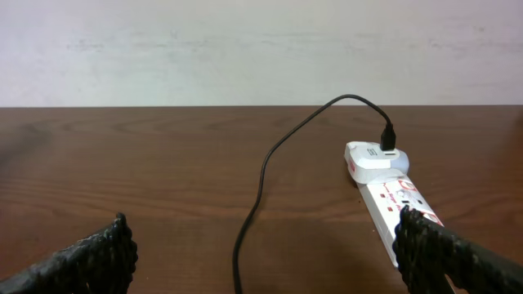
<question>How far does the hand need to go straight ahead to be even with the white adapter near (378, 167)? Say it as you would aloud.</question>
<answer>twenty-one centimetres</answer>
<question>how much do we shift the wrist sideways to center the fingers on the white adapter near (378, 167)
Say it as you would aloud.</question>
<answer>right fourteen centimetres</answer>
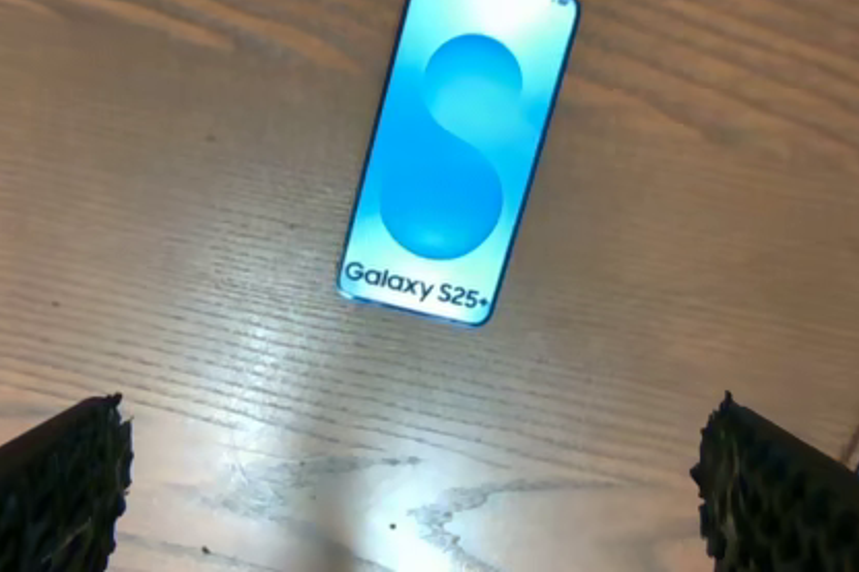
<question>How far does the hand need to go straight ahead to be even with the phone near (486, 34)? Say it as you would aloud.</question>
<answer>twenty-two centimetres</answer>
<question>how much do we shift the wrist sideways to center the fingers on the phone near (486, 34)
Say it as you would aloud.</question>
<answer>right three centimetres</answer>
